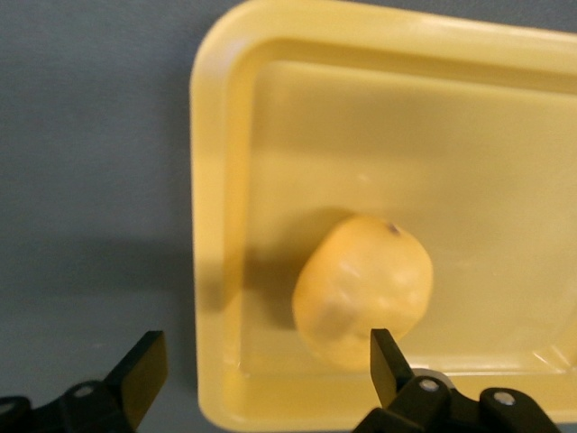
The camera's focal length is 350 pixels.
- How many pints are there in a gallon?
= 8 pints
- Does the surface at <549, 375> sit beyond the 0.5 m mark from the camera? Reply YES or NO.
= NO
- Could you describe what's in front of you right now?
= A shallow yellow tray with rounded corners rests on a plain grey surface, and a single smooth, rounded yellow item lies in it. My two black gripper fingers are visible along the bottom edge, one on each side of the tray's left rim.
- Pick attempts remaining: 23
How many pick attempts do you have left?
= 23 pick attempts
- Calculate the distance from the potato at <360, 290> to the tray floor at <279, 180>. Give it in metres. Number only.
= 0.072
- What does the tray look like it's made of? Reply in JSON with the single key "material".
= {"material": "plastic"}
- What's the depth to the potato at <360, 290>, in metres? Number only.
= 0.187
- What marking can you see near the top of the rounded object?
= A small brown spot
